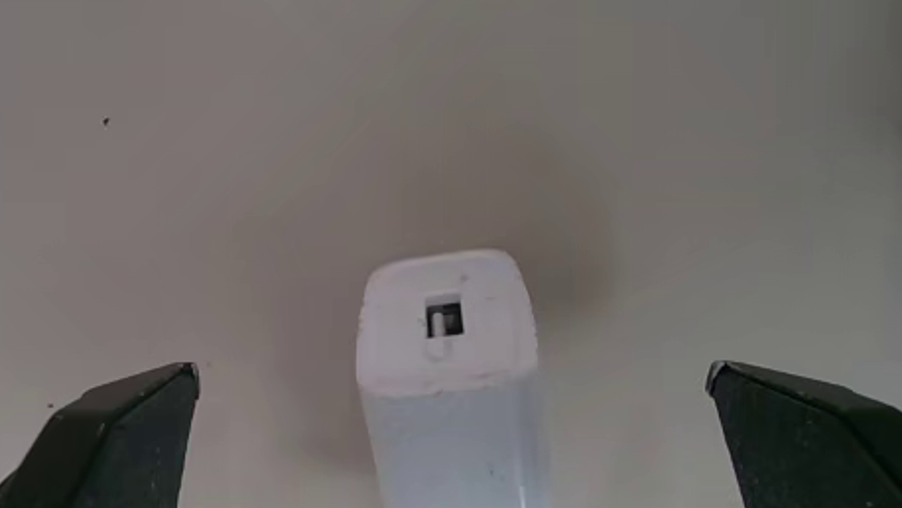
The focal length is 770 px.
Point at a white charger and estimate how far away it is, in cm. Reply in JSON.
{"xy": [459, 449], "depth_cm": 9.1}
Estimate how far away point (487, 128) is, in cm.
10.7
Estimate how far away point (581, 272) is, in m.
0.11
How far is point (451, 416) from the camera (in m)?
0.09
